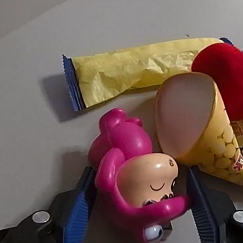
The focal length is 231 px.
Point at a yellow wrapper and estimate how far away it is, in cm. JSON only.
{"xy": [127, 70], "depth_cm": 15.1}
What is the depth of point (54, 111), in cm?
15.0
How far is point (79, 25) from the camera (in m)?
0.211
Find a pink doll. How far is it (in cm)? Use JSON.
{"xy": [138, 178], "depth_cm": 9.3}
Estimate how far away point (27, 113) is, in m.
0.146
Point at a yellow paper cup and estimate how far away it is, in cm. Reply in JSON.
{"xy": [235, 145], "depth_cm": 10.7}
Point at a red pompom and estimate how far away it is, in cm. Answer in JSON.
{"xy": [220, 70], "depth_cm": 11.3}
